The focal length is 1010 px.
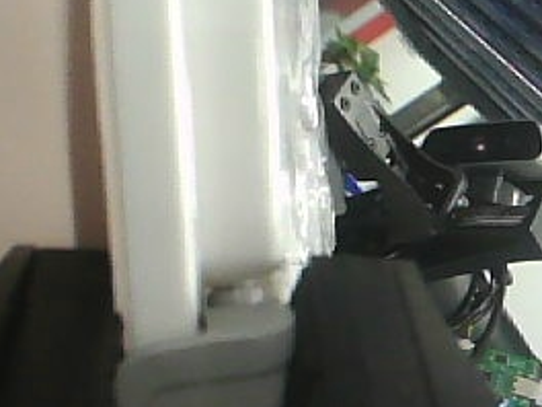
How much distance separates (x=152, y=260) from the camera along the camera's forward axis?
9.7 centimetres

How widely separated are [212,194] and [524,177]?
0.397 metres

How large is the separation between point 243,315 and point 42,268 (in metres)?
0.022

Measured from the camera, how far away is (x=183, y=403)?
98 mm

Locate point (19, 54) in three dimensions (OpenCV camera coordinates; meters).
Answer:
(-0.029, -0.017, 0.114)

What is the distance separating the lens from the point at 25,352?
0.303ft

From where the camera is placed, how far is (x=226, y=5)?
0.101 meters

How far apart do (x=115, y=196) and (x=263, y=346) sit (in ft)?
0.065

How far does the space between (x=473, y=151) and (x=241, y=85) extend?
1.287 feet

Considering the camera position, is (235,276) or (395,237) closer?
(235,276)

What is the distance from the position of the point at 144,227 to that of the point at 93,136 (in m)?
0.020

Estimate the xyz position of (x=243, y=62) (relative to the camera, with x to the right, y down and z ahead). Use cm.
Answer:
(-0.3, -1.4, 10.2)

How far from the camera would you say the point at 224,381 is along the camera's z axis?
9.9 centimetres

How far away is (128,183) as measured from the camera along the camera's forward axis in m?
0.097

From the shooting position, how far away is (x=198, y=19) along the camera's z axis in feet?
0.330

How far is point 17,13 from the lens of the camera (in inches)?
4.44

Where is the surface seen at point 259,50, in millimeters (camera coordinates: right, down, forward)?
(-1, -15, 102)

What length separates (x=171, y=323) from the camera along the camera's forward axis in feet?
0.320
